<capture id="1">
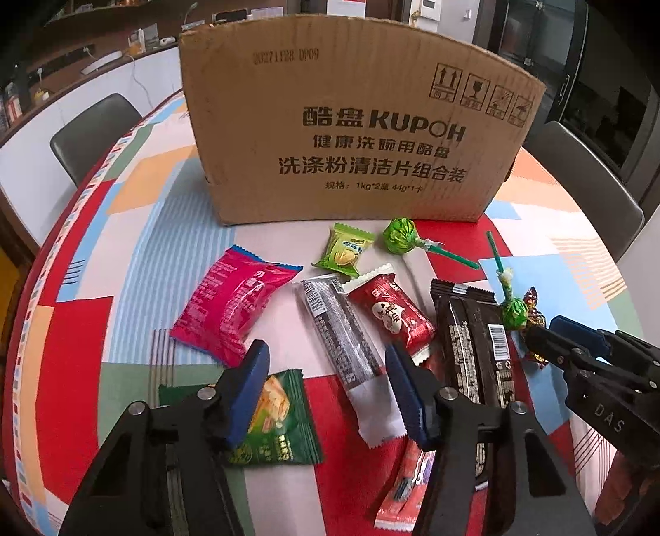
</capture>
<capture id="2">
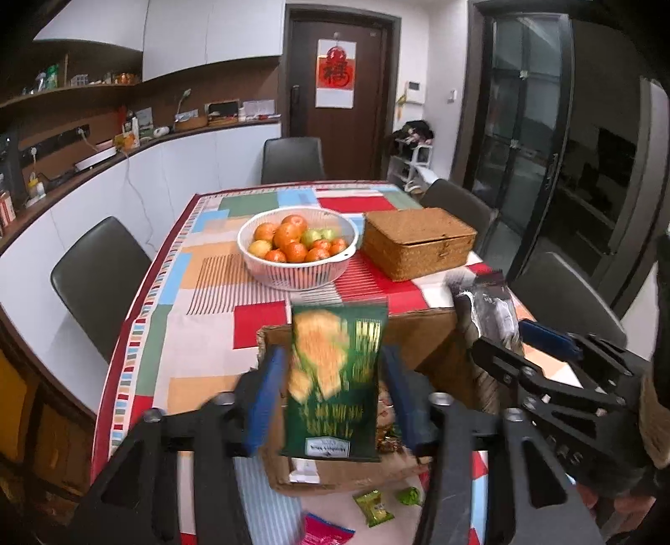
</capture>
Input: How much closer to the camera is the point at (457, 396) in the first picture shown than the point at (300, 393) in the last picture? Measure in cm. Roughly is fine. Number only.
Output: 4
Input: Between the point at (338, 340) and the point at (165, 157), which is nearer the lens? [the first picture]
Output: point at (338, 340)
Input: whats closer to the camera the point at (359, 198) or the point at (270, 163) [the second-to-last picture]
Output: point at (270, 163)
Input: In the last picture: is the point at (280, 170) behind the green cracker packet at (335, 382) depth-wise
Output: Yes
